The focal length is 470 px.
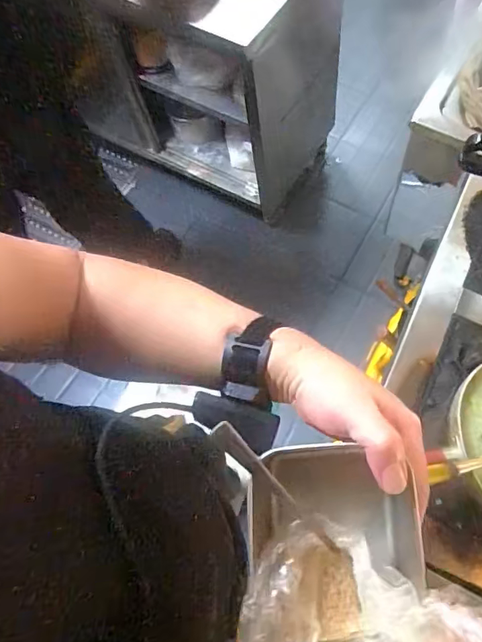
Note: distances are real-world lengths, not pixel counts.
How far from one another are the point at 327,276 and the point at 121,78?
0.86 meters

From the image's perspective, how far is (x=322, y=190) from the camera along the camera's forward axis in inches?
63.95

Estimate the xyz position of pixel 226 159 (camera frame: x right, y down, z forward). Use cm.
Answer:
(-3.4, -50.9, 145.8)

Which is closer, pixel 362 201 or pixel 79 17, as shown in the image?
pixel 79 17

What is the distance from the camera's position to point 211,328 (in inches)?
14.97

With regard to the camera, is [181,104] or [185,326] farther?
[181,104]

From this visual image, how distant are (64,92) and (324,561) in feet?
5.23

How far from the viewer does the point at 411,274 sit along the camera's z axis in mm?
1315

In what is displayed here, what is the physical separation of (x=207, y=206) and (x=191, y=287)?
140.1 cm

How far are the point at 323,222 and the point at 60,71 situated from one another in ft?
3.02

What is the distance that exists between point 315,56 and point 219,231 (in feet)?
2.46

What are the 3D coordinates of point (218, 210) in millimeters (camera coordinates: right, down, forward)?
(-68, -419, 1751)

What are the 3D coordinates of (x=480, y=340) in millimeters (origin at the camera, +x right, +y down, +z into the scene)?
(360, 28, 648)

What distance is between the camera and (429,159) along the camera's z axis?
921 mm

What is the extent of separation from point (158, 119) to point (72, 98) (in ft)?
0.92

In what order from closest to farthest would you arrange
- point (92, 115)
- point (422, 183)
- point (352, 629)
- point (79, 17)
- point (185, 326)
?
point (352, 629) < point (185, 326) < point (422, 183) < point (79, 17) < point (92, 115)

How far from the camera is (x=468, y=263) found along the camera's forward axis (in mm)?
701

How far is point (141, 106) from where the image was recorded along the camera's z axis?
1458 millimetres

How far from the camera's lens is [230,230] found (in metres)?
1.76

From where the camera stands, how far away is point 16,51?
1415mm

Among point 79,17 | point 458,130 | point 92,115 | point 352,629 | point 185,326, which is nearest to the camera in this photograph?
point 352,629

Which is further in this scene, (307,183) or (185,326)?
(307,183)

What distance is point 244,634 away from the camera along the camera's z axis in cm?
28.6
